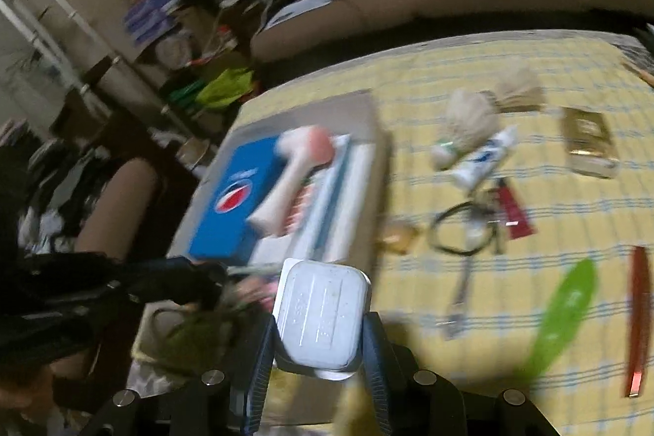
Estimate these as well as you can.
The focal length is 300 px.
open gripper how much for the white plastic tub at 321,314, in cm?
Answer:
3.7 cm.
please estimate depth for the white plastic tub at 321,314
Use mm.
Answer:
113 mm.
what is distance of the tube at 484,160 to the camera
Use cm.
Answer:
23.8 cm.
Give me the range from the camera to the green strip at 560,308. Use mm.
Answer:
165 mm.
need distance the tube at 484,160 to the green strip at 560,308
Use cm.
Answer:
14.5 cm.
